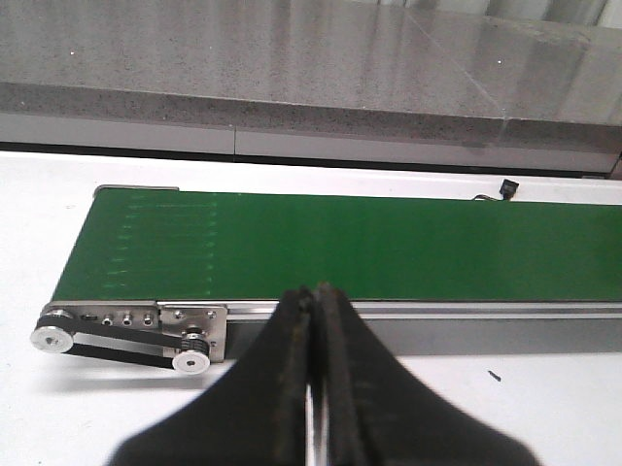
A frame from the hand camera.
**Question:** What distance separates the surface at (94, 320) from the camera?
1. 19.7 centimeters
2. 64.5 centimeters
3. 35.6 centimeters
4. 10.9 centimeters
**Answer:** 3

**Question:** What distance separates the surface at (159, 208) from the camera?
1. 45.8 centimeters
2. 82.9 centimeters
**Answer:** 1

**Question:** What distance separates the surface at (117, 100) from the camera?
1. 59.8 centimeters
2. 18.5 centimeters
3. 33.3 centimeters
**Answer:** 1

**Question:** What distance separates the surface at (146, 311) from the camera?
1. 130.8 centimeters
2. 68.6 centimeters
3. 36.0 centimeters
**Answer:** 3

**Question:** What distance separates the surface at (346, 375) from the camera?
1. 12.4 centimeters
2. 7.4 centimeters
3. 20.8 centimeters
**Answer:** 2

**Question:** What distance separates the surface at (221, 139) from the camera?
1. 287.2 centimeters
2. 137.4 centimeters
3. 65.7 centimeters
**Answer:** 3

